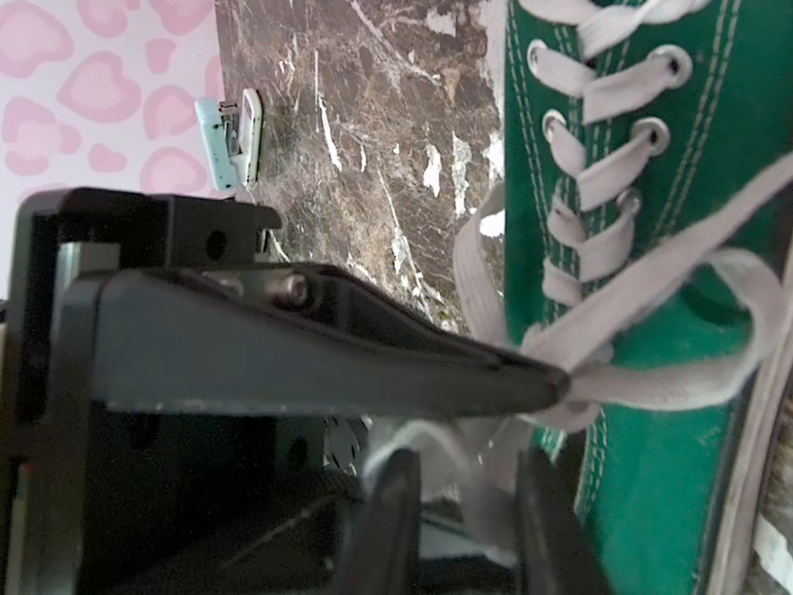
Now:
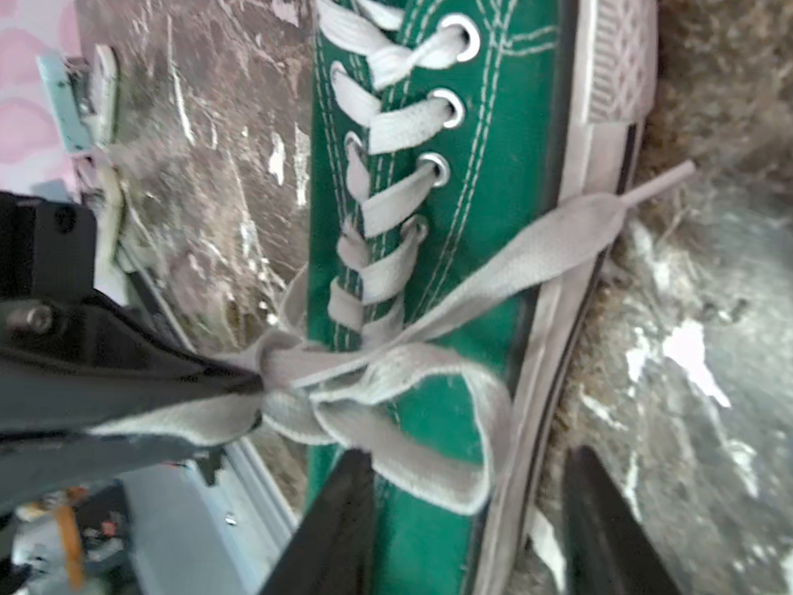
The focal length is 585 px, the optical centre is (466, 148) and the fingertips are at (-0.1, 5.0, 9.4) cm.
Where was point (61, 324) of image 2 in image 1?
[315, 296]
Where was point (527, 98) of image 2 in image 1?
[772, 40]
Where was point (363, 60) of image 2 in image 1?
[572, 30]
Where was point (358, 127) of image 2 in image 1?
[566, 100]
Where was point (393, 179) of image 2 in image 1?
[610, 149]
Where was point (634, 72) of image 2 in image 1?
out of view
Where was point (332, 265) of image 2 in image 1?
[541, 246]
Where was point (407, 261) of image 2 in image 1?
[625, 235]
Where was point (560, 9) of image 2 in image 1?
out of view
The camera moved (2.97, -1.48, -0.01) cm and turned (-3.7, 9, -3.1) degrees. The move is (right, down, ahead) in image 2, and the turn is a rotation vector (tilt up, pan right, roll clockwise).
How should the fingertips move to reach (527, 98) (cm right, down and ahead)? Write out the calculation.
In image 1: (772, 40)
Lens distortion: small
With the camera's turn undone = (772, 40) rotated by (3.7, -9, 3.1) degrees = (672, 22)
Shift in x = 672 - 527 = 145 px
Pixels from centre = 672 - 466 = 206 px
Depth = (focal length * move right - pixels from centre * move ahead) / shift = (585 * 2.97 - 206 * (-0.01)) / 145 = (1737.45 - (-2.06)) / 145 = 1739.51 / 145 = 12.0 cm
Right of the camera = (x - centre x) * depth / focal length = (527 - 466) * 12.0 / 585 = 1.3 cm
Down from the camera = (y - centre y) * depth / focal length = (98 - 148) * 12.0 / 585 = -1.0 cm
From the fingertips = (right, down, depth) - fingertips = (1.3, -1.0, 12.0) - (-0.1, 5.0, 9.4) = (1.4, -6.0, 2.6) cm
Between the fingers? no
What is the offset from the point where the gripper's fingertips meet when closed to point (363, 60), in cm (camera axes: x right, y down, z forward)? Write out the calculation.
In image 1: (572, 30)
Lens distortion: small
With the camera's turn undone = (572, 30) rotated by (3.7, -9, 3.1) degrees = (487, -4)
Shift in x = 487 - 363 = 124 px
Pixels from centre = 487 - 466 = 21 px
Depth = (focal length * move right - pixels from centre * move ahead) / shift = (585 * 2.97 - 21 * (-0.01)) / 124 = (1737.45 - (-0.21)) / 124 = 1737.66 / 124 = 14.0 cm
Right of the camera = (x - centre x) * depth / focal length = (363 - 466) * 14.0 / 585 = -2.5 cm
Down from the camera = (y - centre y) * depth / focal length = (60 - 148) * 14.0 / 585 = -2.1 cm
From the fingertips = (right, down, depth) - fingertips = (-2.5, -2.1, 14.0) - (-0.1, 5.0, 9.4) = (-2.4, -7.1, 4.6) cm
Between the fingers? no
